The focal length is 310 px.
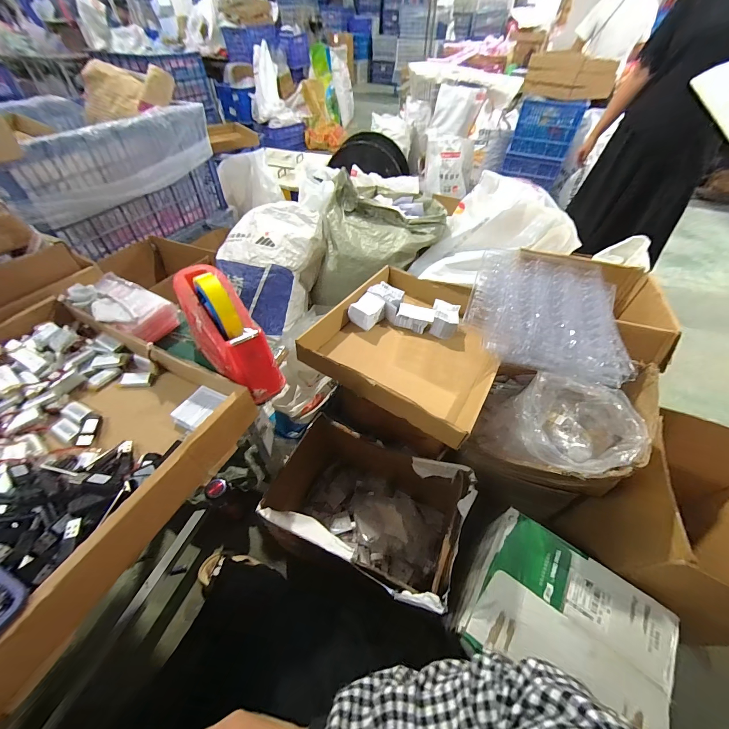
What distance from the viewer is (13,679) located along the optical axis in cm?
23.2

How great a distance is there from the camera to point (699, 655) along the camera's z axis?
2.736 ft

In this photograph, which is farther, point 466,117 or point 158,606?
point 466,117

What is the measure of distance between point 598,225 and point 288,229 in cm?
158.6

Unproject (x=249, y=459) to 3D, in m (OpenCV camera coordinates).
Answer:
(-0.251, 0.209, 0.669)

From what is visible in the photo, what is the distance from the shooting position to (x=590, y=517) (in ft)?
2.64

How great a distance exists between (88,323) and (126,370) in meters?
0.13

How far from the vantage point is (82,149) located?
97.1 centimetres

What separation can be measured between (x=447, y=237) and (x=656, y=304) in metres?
0.67

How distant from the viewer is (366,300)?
72.4 cm

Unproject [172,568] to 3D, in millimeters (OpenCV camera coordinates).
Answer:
(-552, 587, 880)

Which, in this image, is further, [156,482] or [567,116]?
[567,116]

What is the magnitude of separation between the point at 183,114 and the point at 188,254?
1.747 feet

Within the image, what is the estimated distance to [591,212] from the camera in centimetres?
159.8

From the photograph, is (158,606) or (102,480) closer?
(102,480)

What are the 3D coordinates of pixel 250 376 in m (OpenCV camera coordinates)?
(-0.138, 0.014, 0.371)

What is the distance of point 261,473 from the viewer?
0.66m

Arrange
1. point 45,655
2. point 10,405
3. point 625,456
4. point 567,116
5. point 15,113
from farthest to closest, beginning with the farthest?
1. point 567,116
2. point 15,113
3. point 625,456
4. point 10,405
5. point 45,655

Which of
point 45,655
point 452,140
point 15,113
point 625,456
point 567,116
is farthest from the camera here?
point 452,140

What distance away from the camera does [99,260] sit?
1.14 meters

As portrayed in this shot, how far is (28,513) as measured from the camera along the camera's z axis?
0.961ft

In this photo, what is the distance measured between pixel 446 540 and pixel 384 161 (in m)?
1.85

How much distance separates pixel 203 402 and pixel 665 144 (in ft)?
6.80
